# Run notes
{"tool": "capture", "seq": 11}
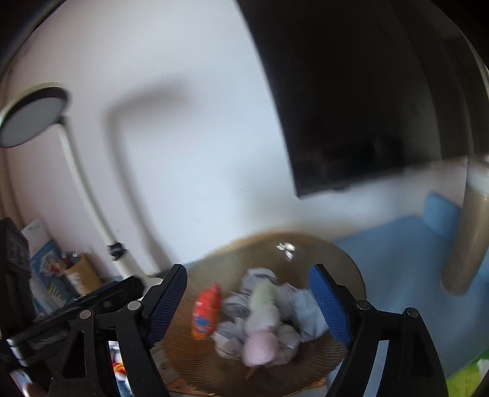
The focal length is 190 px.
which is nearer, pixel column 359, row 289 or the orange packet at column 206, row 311 pixel column 359, row 289
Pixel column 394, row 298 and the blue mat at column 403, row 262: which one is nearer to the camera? pixel column 394, row 298
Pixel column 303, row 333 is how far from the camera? 17.1cm
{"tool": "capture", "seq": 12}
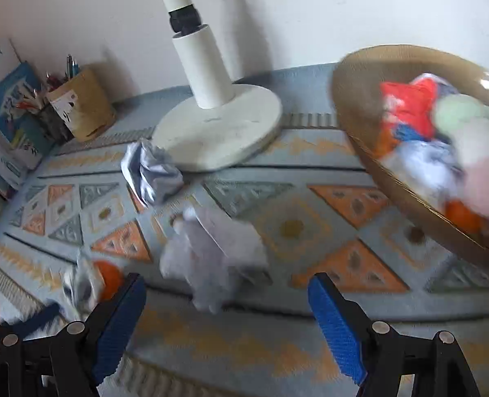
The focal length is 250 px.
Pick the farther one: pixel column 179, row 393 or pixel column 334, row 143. pixel column 334, row 143
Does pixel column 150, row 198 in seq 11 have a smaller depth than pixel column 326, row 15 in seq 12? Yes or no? no
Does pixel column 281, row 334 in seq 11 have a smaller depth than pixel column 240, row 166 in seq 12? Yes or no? yes
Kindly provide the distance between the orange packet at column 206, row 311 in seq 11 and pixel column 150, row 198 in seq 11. 25.5cm
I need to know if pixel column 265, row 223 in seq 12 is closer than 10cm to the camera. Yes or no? no
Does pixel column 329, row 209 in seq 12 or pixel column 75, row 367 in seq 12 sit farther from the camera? pixel column 329, row 209 in seq 12
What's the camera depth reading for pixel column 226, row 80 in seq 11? 26.6cm
